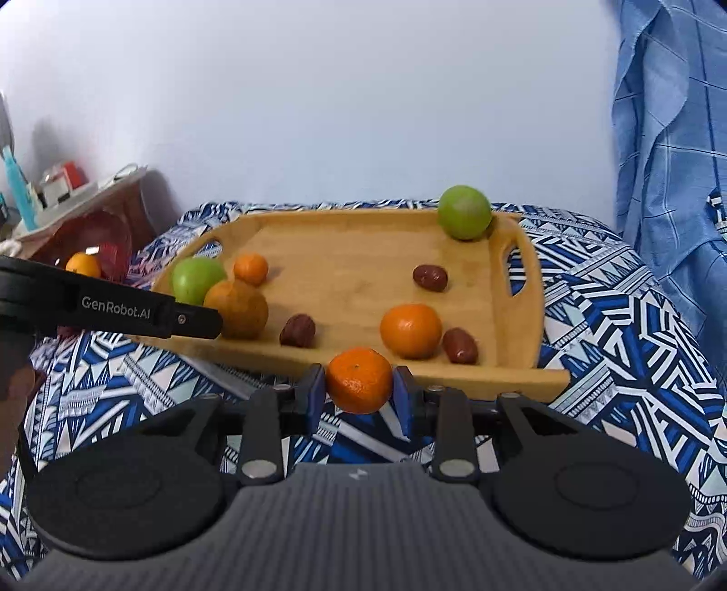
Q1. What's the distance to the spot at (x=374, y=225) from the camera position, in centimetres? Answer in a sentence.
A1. Seen from the camera, the spot at (x=374, y=225) lies at a depth of 40.6 cm.

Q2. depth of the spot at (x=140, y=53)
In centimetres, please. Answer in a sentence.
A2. The spot at (x=140, y=53) has a depth from the camera of 47.9 cm.

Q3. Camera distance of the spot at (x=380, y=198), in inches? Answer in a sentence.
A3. The estimated depth of the spot at (x=380, y=198) from the camera is 23.1 in.

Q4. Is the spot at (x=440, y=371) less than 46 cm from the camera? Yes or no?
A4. yes

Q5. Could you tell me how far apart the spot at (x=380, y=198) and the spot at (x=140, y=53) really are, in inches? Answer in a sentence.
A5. Measured point to point, the spot at (x=380, y=198) and the spot at (x=140, y=53) are 24.6 in apart.

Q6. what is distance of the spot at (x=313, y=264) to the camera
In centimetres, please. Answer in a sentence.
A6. The z-distance from the camera to the spot at (x=313, y=264) is 34.9 cm.

